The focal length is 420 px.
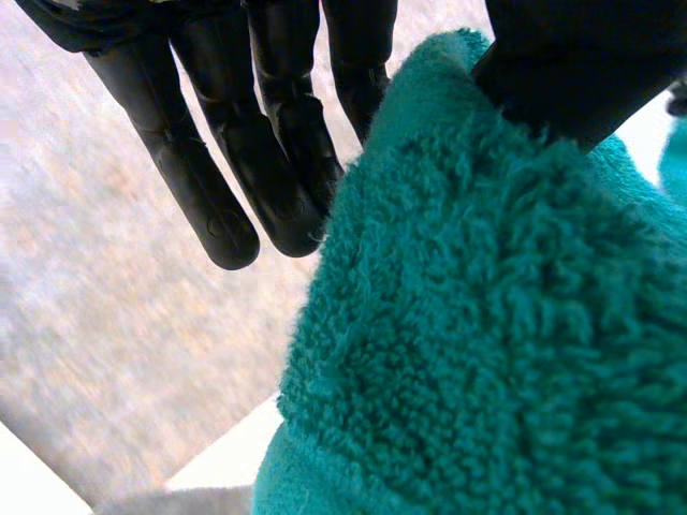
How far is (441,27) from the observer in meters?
0.733

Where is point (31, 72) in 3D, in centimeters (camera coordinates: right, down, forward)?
(-41.4, -25.0, 55.3)

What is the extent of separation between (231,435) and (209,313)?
0.643 ft

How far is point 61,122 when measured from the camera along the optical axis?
1.864 feet

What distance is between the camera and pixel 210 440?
0.667 m

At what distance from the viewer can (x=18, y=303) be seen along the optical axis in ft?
1.877

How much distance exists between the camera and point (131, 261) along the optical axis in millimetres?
610

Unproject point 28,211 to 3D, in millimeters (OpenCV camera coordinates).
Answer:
(-429, -67, 567)

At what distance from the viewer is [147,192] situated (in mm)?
608

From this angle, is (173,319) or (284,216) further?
(173,319)

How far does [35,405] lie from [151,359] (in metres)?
0.161

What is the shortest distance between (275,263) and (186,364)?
0.206m

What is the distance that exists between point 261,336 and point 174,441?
208 mm

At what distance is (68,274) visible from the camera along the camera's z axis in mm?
587

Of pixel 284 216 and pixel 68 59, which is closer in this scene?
pixel 284 216

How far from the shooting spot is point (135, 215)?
0.606 meters

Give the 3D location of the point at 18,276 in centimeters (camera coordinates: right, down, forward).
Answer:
(-44.5, 2.1, 57.0)

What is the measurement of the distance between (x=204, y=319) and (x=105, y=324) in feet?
0.449

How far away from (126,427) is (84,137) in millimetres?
425

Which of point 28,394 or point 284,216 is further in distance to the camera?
point 28,394

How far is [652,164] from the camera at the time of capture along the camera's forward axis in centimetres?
60.1
